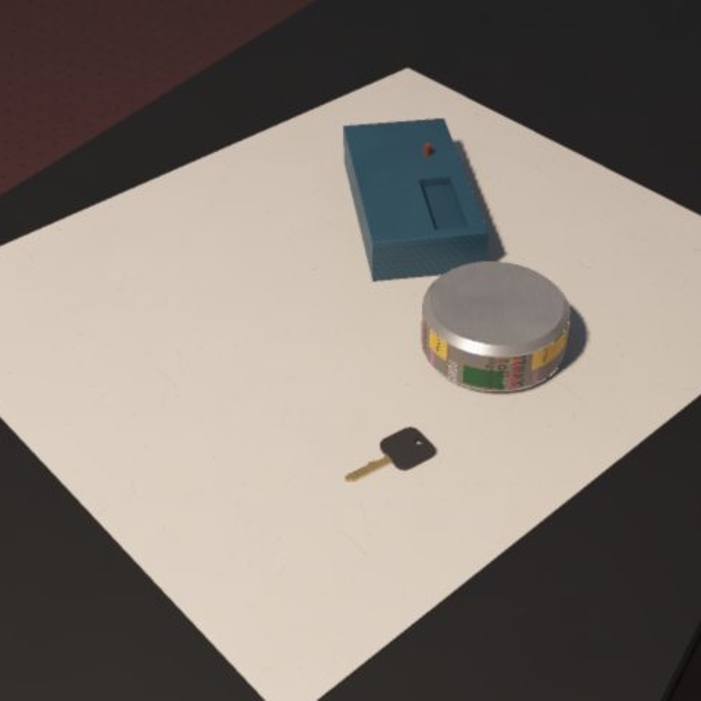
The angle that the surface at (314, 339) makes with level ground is 0°.
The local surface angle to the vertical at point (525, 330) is 90°.
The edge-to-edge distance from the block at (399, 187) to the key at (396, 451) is 0.134 metres.
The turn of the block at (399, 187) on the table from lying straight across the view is 82°.
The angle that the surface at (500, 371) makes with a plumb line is 0°.
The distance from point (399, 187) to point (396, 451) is 0.214 metres.
